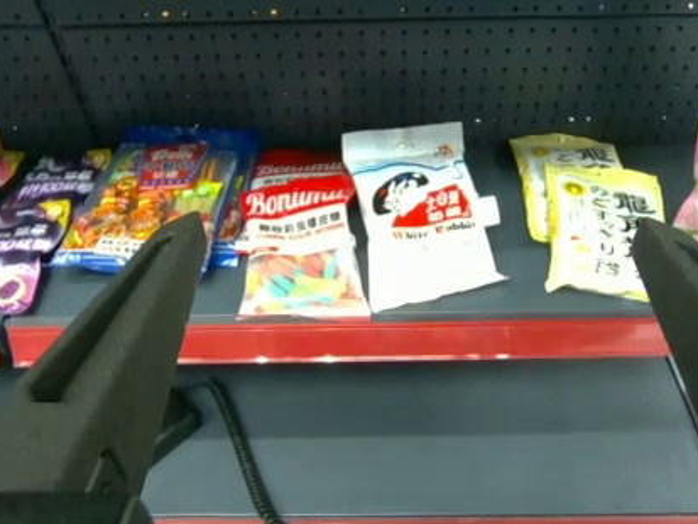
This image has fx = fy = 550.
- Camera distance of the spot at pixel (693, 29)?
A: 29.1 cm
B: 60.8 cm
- B
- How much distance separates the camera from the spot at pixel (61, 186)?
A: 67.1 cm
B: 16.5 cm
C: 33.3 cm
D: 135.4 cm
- A
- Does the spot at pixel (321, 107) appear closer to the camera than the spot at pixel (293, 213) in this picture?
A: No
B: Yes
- A
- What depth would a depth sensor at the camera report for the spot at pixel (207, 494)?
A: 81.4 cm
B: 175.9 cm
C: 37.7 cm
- A
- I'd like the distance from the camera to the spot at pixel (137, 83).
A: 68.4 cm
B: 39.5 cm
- A
